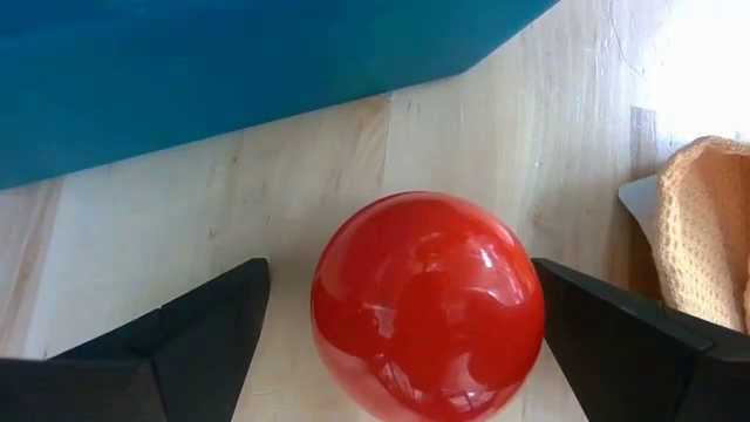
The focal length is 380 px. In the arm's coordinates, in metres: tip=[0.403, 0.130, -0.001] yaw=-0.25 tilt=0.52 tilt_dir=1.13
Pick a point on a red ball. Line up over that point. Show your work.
Red ball: pixel (428, 303)
Where the gripper would land: (409, 275)
Error right in the picture: about -0.003 m
Error up in the picture: about -0.005 m
Picture right, in the arm's axes = (cos(yaw), sin(yaw)) = (cos(-0.25), sin(-0.25)) = (0.969, -0.247)
Picture up, in the arm's axes = (-sin(yaw), cos(yaw)) = (0.247, 0.969)
Move = error right * picture right + error up * picture up = -0.003 * (0.969, -0.247) + (-0.005) * (0.247, 0.969) = (-0.004, -0.004) m
Target = tip + move = (0.403, 0.130) + (-0.004, -0.004) = (0.399, 0.126) m
Distance to move = sqrt((-0.004)^2 + (-0.004)^2) = 0.006 m
Lined up to begin with (within 0.02 m)? 0.006 < 0.02, so yes
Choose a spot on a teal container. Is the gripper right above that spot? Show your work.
Teal container: pixel (136, 76)
Where the gripper would land: (409, 275)
Error right in the picture: about -0.056 m
Error up in the picture: about 0.034 m
Picture right, in the arm's axes = (cos(yaw), sin(yaw)) = (cos(-0.25), sin(-0.25)) = (0.969, -0.247)
Picture up, in the arm's axes = (-sin(yaw), cos(yaw)) = (0.247, 0.969)
Move = error right * picture right + error up * picture up = -0.056 * (0.969, -0.247) + 0.034 * (0.247, 0.969) = (-0.046, 0.047) m
Target = tip + move = (0.403, 0.130) + (-0.046, 0.047) = (0.357, 0.177) m
Distance to move = sqrt((-0.046)^2 + 0.047^2) = 0.066 m
Lined up (within 0.02 m)? 0.066 >= 0.02, so no
